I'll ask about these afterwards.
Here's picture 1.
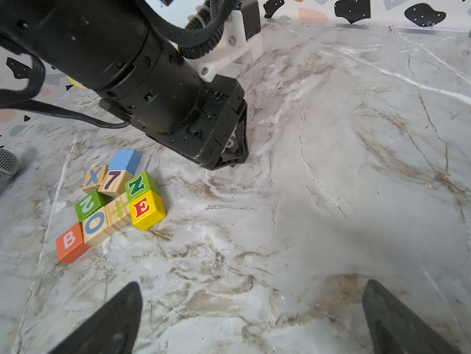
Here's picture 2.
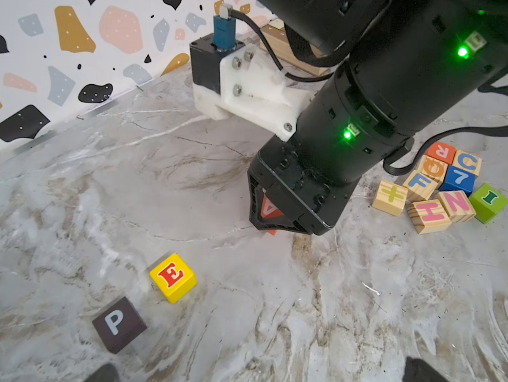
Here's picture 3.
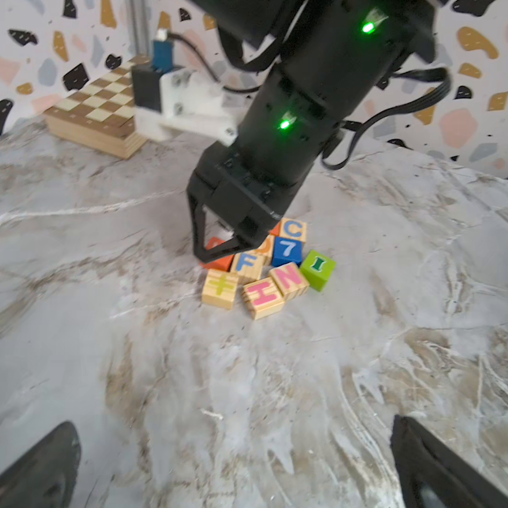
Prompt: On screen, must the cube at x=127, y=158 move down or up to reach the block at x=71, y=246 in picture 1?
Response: Down.

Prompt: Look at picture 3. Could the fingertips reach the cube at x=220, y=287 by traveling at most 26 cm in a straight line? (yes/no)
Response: Yes.

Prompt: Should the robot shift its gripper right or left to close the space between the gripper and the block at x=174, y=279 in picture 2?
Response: Left.

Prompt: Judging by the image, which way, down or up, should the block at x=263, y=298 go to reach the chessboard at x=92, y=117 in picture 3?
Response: Up.

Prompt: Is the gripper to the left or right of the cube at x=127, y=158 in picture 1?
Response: Right.

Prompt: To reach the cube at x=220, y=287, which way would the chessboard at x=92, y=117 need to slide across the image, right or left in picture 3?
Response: Right.

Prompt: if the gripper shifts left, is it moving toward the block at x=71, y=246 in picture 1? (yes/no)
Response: Yes.

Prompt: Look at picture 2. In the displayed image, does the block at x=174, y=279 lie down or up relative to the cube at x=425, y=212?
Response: Down.

